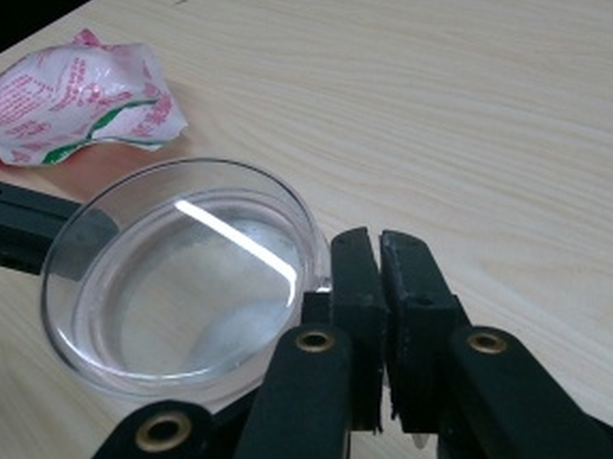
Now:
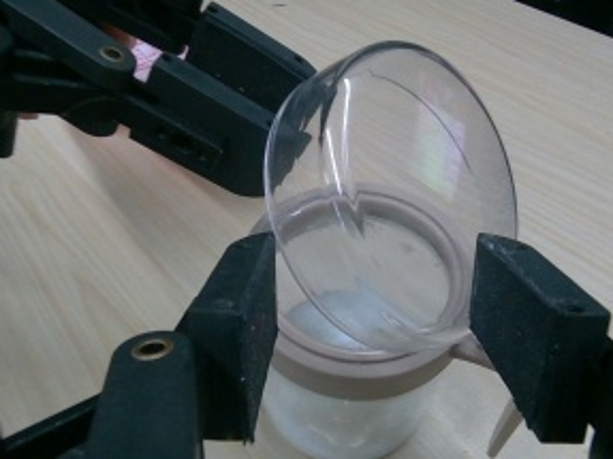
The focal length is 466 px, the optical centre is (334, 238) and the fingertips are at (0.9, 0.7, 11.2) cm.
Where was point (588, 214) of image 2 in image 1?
[523, 147]
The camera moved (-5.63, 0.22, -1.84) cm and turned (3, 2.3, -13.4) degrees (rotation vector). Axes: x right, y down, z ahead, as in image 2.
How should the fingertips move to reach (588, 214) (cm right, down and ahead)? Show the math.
In image 1: (523, 147)
Lens distortion: small
Without the rotation = (523, 147) rotated by (-3, -2.3, 13.4) degrees = (513, 216)
Parallax in x = 513 − 588 = -75 px
Pixels from centre = 513 − 334 = 179 px
Depth = (focal length × move right − pixels from centre × move ahead) / parallax = (466 × (-5.63) − 179 × (-1.84)) / (-75) = (-2623.58 − (-329.36)) / (-75) = -2294.22 / (-75) = 30.6 cm
Right of the camera = (x − centre x) × depth / focal length = (588 − 334) × 30.6 / 466 = 16.7 cm
Down from the camera = (y − centre y) × depth / focal length = (214 − 238) × 30.6 / 466 = -1.6 cm
From the fingertips = (right, down, depth) − fingertips = (16.7, -1.6, 30.6) − (0.9, 0.7, 11.2) = (15.8, -2.3, 19.4) cm
If I closed now, would that point be between the fingertips? no
